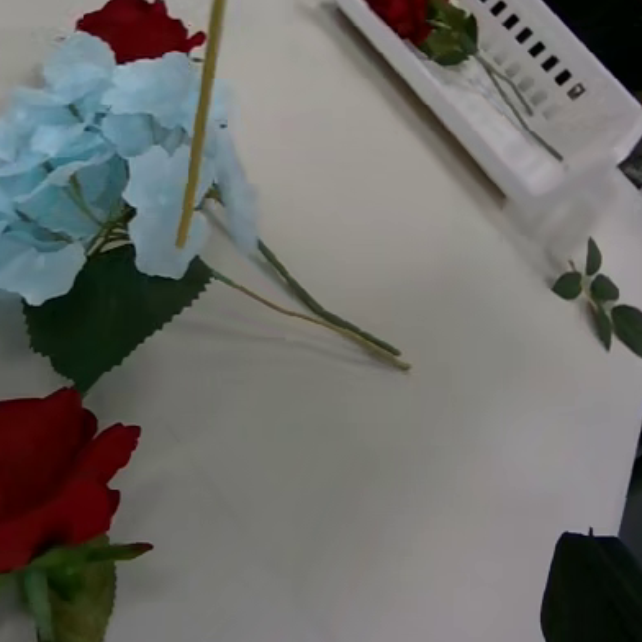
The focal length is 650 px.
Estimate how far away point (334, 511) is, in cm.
35.9
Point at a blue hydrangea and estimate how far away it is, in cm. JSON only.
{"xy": [95, 149], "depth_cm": 29.8}
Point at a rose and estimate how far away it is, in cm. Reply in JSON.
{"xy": [9, 485], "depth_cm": 22.2}
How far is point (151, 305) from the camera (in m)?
0.265
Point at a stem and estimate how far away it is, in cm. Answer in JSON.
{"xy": [374, 346], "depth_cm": 45.2}
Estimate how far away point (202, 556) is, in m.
0.306
